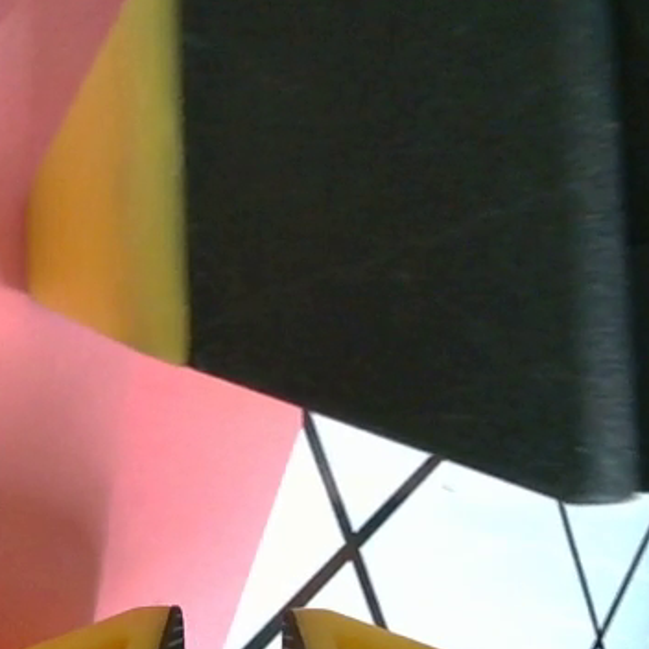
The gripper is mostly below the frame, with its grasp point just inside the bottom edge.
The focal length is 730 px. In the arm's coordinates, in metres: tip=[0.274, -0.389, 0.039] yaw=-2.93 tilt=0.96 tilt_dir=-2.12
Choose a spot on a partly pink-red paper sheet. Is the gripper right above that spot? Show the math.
Partly pink-red paper sheet: at (2, 480)
Where the gripper would land: (98, 615)
Gap right in the image ≈ -0.017 m
Gap up in the image ≈ 0.021 m
Image right, in the arm's axes = (cos(yaw), sin(yaw)) = (cos(-2.93), sin(-2.93)) = (-0.978, -0.210)
Image up, in the arm's axes = (-sin(yaw), cos(yaw)) = (0.210, -0.978)
Move = gap right × image right + gap up × image up = -0.017 × (-0.978, -0.210) + 0.021 × (0.210, -0.978) = (0.021, -0.017) m
Goal = tip + move = (0.274, -0.389) + (0.021, -0.017) = (0.295, -0.406) m
Distance to move = √(0.021² + (-0.017)²) = 0.027 m
Lined up (within 0.02 m)? 0.027 ≥ 0.02, so no
